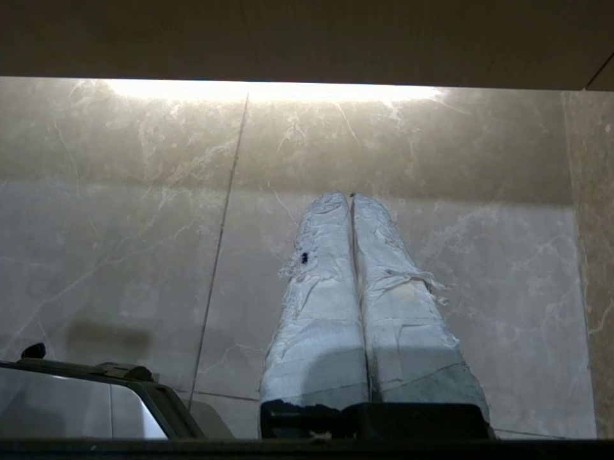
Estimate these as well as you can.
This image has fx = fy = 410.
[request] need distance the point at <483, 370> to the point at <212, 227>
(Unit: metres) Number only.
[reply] 0.452
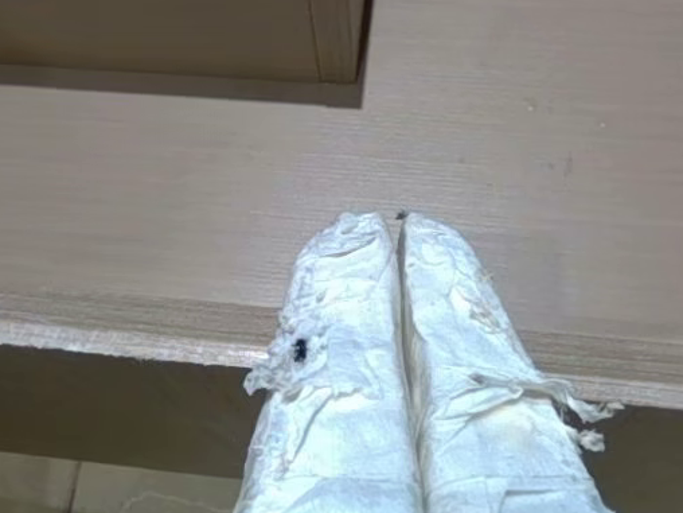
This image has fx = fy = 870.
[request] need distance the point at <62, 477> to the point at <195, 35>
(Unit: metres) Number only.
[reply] 0.347
